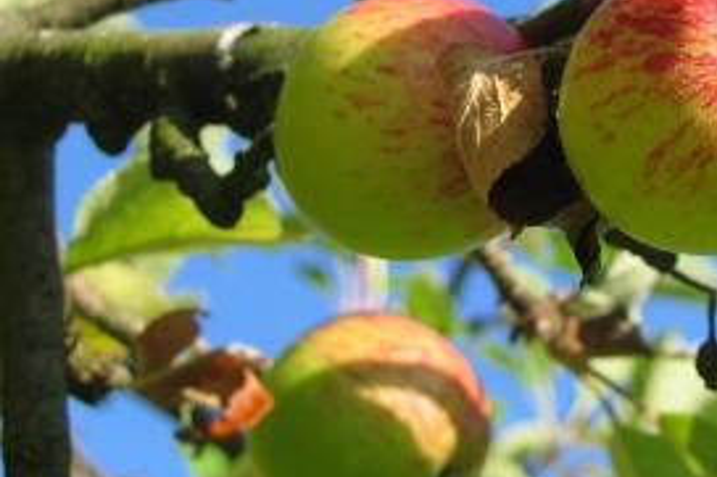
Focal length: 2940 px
The surface at (40, 235) sits deeper in the scene than the curled dry leaf near (496, 112), by 20 centimeters.
Between the surface at (612, 193) and the surface at (35, 56), the object deeper in the scene is the surface at (35, 56).
The surface at (557, 180) has a depth from the camera of 59 centimeters.
As the crow flies, the curled dry leaf near (496, 112) to the surface at (35, 56) is 25 centimeters.
